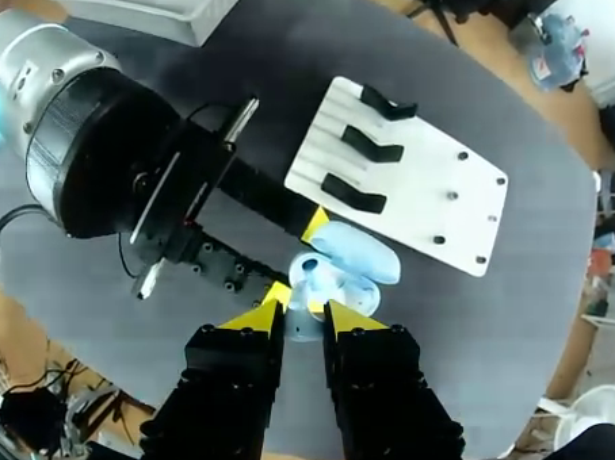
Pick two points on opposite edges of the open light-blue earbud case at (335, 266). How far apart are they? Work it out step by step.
Real span ≈ 5.3 cm
Edges: (292, 262), (398, 272)
Apparent span = sqrt((398 - 292)^2 + (272 - 262)^2) = 106 px
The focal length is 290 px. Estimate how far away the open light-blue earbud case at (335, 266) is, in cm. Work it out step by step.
Distance from the camera = focal length * real span / apparent span = 290 * 5.3 / 106 = 14.5 cm
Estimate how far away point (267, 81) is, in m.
0.331
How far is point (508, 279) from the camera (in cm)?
35.5
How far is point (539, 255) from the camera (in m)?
0.373
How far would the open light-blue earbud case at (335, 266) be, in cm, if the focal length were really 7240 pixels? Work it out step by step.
Distance from the camera = focal length * real span / apparent span = 7240 * 5.3 / 106 = 362.0 cm
